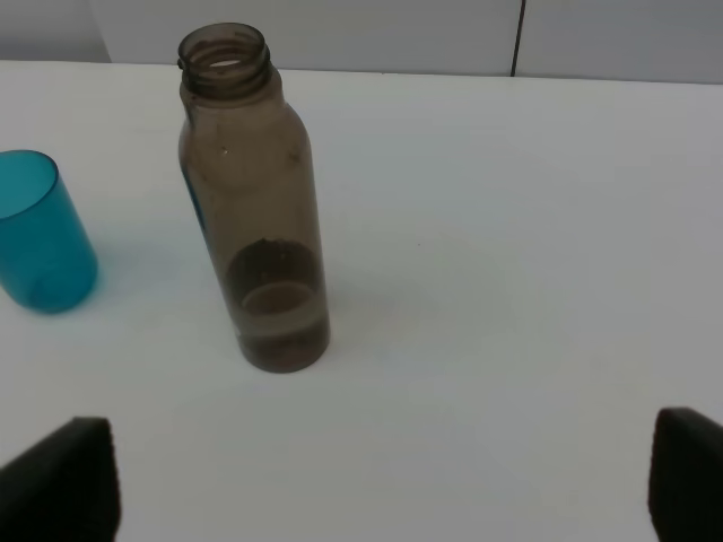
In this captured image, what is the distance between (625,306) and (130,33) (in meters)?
0.51

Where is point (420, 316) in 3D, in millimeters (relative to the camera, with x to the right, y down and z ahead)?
(38, 30, 463)

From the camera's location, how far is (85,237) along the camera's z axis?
456mm

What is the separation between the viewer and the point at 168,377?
43.2 cm

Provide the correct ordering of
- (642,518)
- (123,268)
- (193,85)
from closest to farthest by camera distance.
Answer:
(193,85)
(642,518)
(123,268)

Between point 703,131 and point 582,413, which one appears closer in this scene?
point 582,413

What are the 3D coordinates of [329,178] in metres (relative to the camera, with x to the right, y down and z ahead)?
(-0.028, -0.075, 0.550)

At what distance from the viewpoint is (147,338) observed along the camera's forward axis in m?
0.45

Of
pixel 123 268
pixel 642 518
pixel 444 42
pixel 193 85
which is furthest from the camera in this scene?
pixel 444 42

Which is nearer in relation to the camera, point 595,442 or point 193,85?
point 193,85

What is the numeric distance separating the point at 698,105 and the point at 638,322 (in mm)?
263

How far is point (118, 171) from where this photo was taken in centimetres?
55.4

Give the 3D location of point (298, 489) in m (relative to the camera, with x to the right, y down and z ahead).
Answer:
(-0.036, 0.121, 0.385)

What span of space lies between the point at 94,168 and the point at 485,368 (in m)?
0.35

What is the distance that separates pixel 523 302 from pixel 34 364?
1.052ft

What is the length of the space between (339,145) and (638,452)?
1.078ft

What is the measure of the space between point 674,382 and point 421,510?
0.18m

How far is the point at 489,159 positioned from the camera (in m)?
0.57

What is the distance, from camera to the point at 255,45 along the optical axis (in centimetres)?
29.5

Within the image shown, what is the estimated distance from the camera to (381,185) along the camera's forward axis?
546 mm

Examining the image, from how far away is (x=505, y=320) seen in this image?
1.512ft

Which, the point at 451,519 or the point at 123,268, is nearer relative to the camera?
the point at 451,519

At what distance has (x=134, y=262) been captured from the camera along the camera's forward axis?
0.49m
